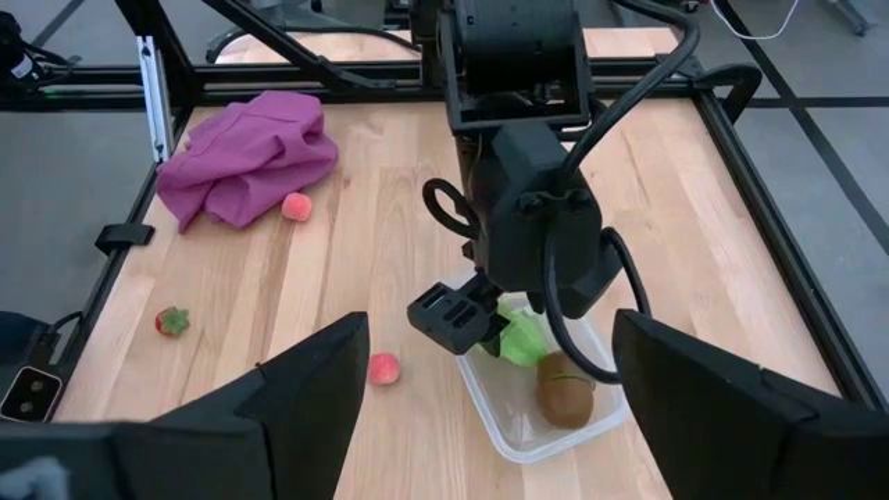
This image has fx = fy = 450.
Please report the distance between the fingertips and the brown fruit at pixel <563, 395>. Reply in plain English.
From the fingertips, the distance to the brown fruit at pixel <563, 395> comes to 0.294 metres.
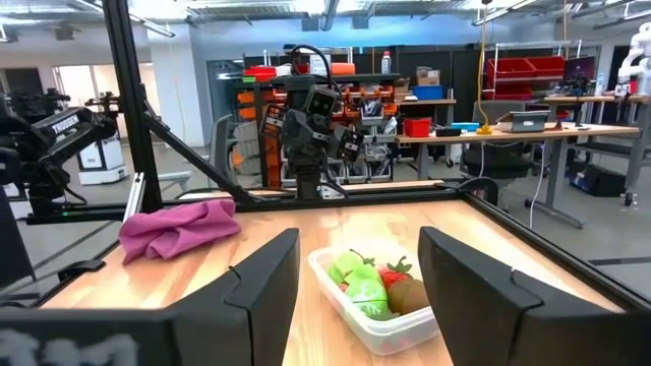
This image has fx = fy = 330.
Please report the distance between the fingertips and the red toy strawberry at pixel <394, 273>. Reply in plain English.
From the fingertips, the distance to the red toy strawberry at pixel <394, 273> comes to 0.322 metres.
